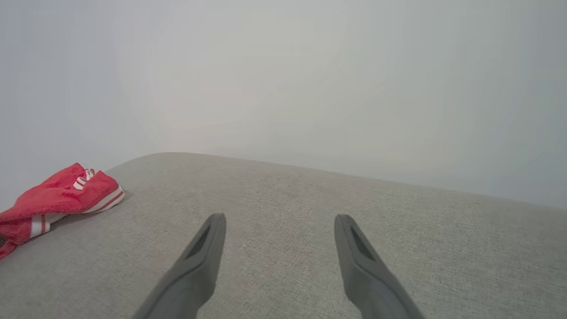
[INFO] range to pixel (180, 174) (centimetres): 40.9
[INFO] depth of pixel (448, 1) (centimetres): 34.9
[INFO] deeper object, pixel (485, 308) vs pixel (315, 38): pixel (315, 38)
[INFO] pixel (154, 168) or pixel (255, 187) farther away: pixel (154, 168)
[INFO] lens-to-pixel (227, 108) distance (centimetres): 58.2
